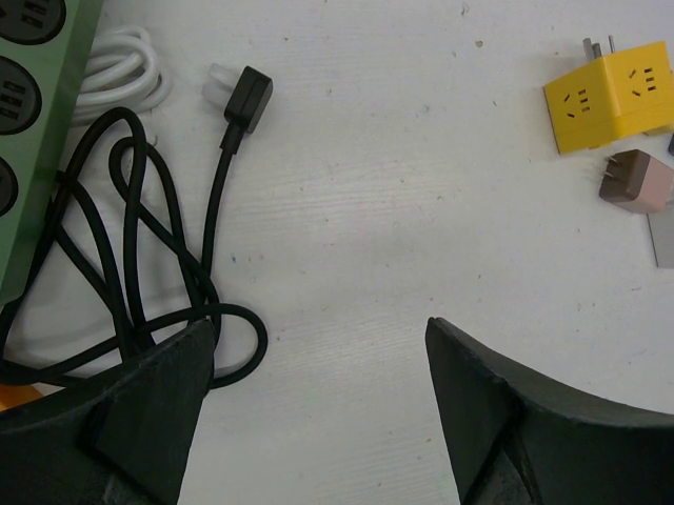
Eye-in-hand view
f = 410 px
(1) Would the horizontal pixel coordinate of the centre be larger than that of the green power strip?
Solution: yes
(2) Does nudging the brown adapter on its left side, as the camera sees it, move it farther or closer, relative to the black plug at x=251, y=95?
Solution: farther
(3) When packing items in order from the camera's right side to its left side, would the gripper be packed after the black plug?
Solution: no
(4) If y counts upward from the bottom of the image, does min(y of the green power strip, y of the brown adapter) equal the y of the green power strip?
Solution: no
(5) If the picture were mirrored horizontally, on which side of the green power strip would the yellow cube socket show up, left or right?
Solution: left
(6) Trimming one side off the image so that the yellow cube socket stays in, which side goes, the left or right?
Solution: left
